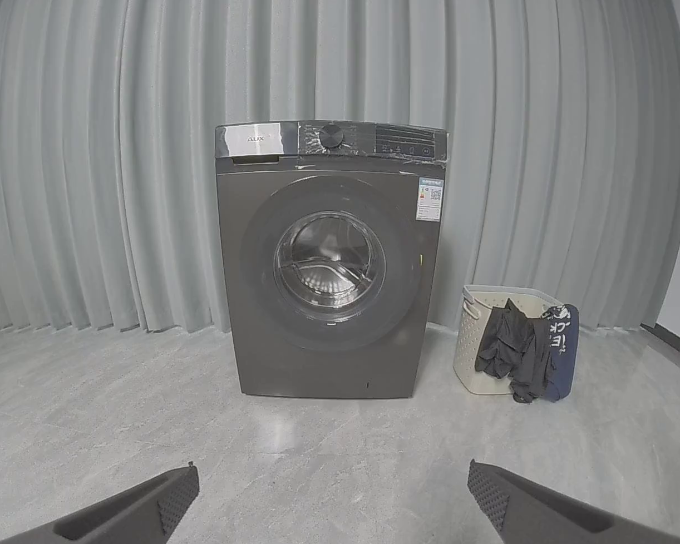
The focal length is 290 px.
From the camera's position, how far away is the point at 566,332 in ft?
2.734

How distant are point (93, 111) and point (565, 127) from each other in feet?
7.443

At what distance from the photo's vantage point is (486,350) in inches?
33.54

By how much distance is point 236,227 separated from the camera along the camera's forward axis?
74.7 cm

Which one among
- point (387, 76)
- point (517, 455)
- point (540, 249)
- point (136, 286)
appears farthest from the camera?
point (540, 249)

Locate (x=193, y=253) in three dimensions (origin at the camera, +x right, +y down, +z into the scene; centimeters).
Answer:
(-69.5, -10.3, 129.9)

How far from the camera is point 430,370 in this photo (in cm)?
110.8

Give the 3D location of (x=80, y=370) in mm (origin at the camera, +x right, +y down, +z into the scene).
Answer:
(-1165, 390, 958)

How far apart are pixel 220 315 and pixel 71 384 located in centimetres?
75.3

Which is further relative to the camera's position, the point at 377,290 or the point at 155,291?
the point at 155,291

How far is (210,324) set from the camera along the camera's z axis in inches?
55.69

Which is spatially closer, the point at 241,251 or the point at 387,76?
the point at 241,251

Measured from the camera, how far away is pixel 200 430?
73.5 cm

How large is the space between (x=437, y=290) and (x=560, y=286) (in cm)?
81.8

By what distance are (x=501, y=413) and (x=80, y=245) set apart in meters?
2.021

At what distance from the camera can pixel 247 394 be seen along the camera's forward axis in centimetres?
89.1

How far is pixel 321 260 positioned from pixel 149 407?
771 mm

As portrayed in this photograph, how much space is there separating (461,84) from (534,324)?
1.080 meters

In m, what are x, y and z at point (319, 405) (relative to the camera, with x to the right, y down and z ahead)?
(-0.066, 0.438, 0.884)

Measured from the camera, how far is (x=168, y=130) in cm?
110.2

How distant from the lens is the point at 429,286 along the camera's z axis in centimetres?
80.5

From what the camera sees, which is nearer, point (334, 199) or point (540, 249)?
point (334, 199)

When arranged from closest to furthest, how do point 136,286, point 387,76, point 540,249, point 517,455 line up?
1. point 517,455
2. point 387,76
3. point 136,286
4. point 540,249
